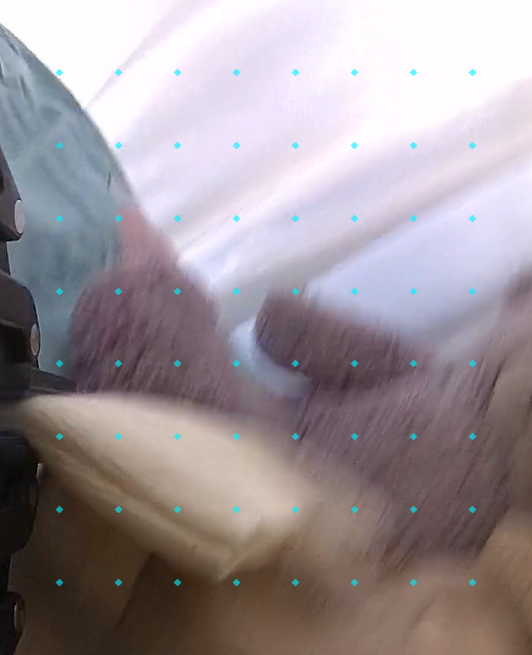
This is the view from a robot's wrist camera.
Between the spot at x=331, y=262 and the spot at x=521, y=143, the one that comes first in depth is the spot at x=521, y=143.
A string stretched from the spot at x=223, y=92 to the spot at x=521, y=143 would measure 26.7 centimetres.
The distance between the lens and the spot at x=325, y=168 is 48.9 centimetres.
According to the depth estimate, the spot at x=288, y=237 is 52.3 centimetres from the camera.
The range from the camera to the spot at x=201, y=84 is 48.9 centimetres.
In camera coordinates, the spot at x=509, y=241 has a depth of 48.2 centimetres.
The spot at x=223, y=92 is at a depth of 48.8 centimetres.
